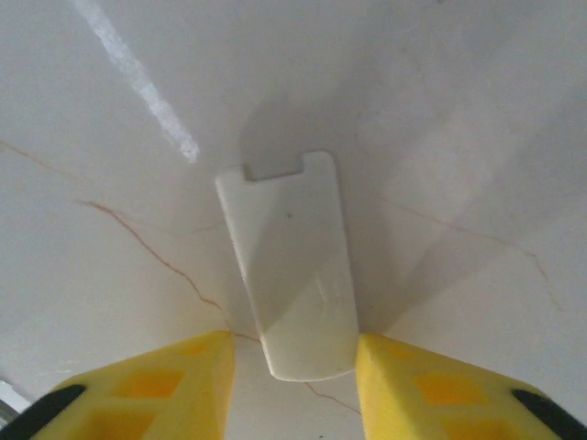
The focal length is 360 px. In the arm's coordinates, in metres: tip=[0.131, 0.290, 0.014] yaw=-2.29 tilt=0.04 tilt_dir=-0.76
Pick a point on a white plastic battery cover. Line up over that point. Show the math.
White plastic battery cover: pixel (289, 248)
Where the gripper would land: (296, 348)
Error right in the picture ≈ -0.002 m
Error up in the picture ≈ 0.029 m
Picture right, in the arm's axes = (cos(yaw), sin(yaw)) = (cos(-2.29), sin(-2.29)) = (-0.659, -0.752)
Picture up, in the arm's axes = (-sin(yaw), cos(yaw)) = (0.752, -0.659)
Move = error right × picture right + error up × picture up = -0.002 × (-0.659, -0.752) + 0.029 × (0.752, -0.659) = (0.023, -0.018) m
Target = tip + move = (0.131, 0.290) + (0.023, -0.018) = (0.154, 0.272) m
Distance to move = √(0.023² + (-0.018)²) = 0.029 m
Lined up before moving (within 0.02 m)? 0.029 ≥ 0.02, so no
